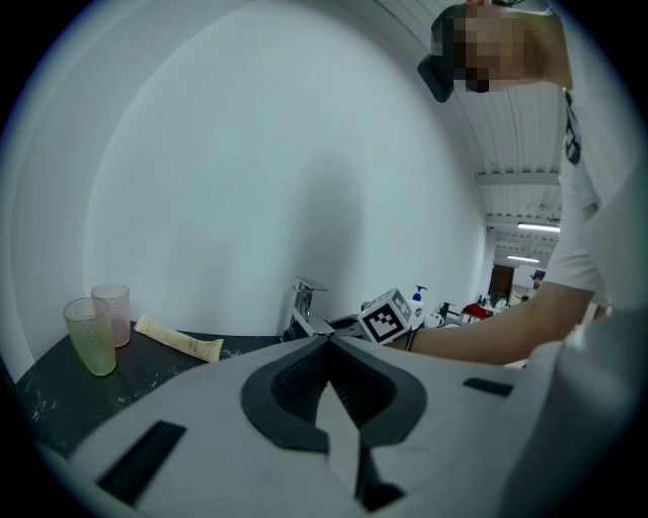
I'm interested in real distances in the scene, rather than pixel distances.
The distance from the point at (287, 178) to the point at (425, 165) is 80.8 cm.
Measured in 3D, the distance from the point at (250, 254) to the point at (354, 127) is 54.1 cm.
Seen from the camera, the point at (287, 178) lies at a depth of 35.3 cm.
The point at (279, 120) is at a depth of 31.6 cm.
The distance from the camera to the point at (354, 127) is 43.6 cm.
In the real scene, the point at (279, 120) and the point at (193, 257) are separated by 40.4 cm, point to point.
In this photo, of the point at (425, 165) and the point at (250, 254), the one closer to the camera is the point at (250, 254).
The distance from the camera to the point at (193, 257) is 27.0 cm.
